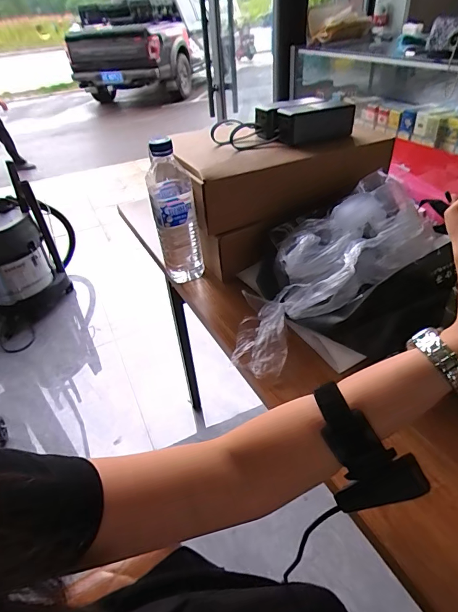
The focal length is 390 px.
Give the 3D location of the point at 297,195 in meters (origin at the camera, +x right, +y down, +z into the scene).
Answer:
(0.108, -0.174, 0.615)

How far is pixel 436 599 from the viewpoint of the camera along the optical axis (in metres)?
0.306

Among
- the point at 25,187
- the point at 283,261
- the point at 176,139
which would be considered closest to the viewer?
the point at 283,261

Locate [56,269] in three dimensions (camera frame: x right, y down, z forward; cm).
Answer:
(-85.2, -17.8, 193.5)

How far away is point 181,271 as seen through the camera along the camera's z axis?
647 millimetres

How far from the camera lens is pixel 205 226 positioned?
59.9 cm

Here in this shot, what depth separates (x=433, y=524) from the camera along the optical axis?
0.345 metres

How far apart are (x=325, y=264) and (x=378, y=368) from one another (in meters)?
0.221

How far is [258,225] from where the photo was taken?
0.623m

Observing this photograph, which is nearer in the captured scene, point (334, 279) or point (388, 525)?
point (388, 525)

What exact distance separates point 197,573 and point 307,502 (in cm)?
59.2

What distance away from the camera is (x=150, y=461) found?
28.5cm

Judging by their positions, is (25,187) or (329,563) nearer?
(329,563)

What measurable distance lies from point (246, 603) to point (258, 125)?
28.57 inches

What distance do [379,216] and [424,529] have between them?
14.67 inches

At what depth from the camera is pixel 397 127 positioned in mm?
1539

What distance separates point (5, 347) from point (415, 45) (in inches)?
79.87

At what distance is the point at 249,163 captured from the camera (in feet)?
1.982

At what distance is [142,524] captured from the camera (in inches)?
10.05

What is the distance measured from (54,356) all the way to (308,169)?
1437 millimetres

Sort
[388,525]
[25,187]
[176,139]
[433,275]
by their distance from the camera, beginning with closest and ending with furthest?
1. [388,525]
2. [433,275]
3. [176,139]
4. [25,187]

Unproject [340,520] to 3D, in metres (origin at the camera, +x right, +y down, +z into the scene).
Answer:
(0.300, 0.577, 1.053)

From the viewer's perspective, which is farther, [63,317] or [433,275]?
[63,317]
